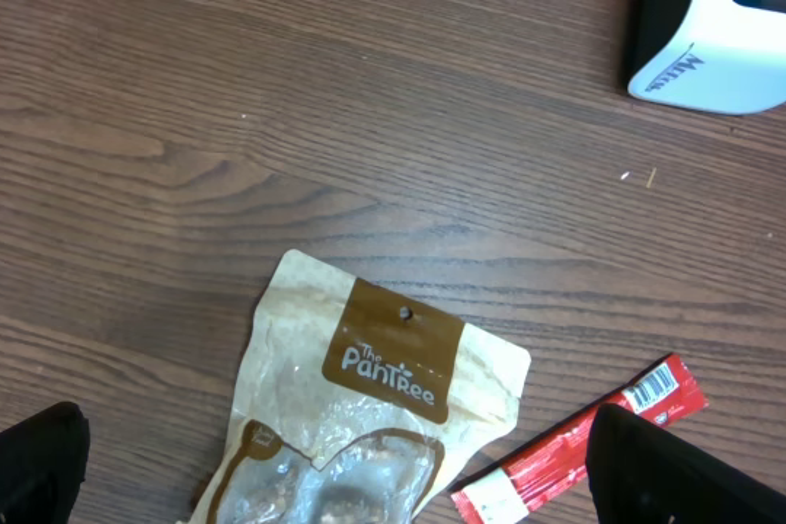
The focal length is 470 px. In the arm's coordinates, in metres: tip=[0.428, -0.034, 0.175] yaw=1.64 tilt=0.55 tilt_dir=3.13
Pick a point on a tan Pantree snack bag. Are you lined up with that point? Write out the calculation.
Tan Pantree snack bag: at (380, 384)
Where the gripper would land: (316, 353)
Gap right in the picture ≈ 0.034 m
Gap up in the picture ≈ -0.016 m
Picture right, in the arm's axes = (cos(yaw), sin(yaw)) = (cos(1.64), sin(1.64)) = (-0.069, 0.998)
Picture up, in the arm's axes = (-sin(yaw), cos(yaw)) = (-0.998, -0.069)
Move = gap right × picture right + gap up × picture up = 0.034 × (-0.069, 0.998) + (-0.016) × (-0.998, -0.069) = (0.014, 0.035) m
Target = tip + move = (0.428, -0.034) + (0.014, 0.035) = (0.442, 0.001) m
Distance to move = √(0.014² + 0.035²) = 0.038 m
Lined up (within 0.02 m)? 0.038 ≥ 0.02, so no
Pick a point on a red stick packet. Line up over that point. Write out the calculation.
Red stick packet: at (536, 473)
Where the gripper would land: (316, 353)
Gap right in the picture ≈ 0.125 m
Gap up in the picture ≈ -0.070 m
Picture right, in the arm's axes = (cos(yaw), sin(yaw)) = (cos(1.64), sin(1.64)) = (-0.069, 0.998)
Picture up, in the arm's axes = (-sin(yaw), cos(yaw)) = (-0.998, -0.069)
Move = gap right × picture right + gap up × picture up = 0.125 × (-0.069, 0.998) + (-0.070) × (-0.998, -0.069) = (0.061, 0.130) m
Target = tip + move = (0.428, -0.034) + (0.061, 0.130) = (0.489, 0.096) m
Distance to move = √(0.061² + 0.130²) = 0.144 m
Lined up already (within 0.02 m)? 0.144 ≥ 0.02, so no
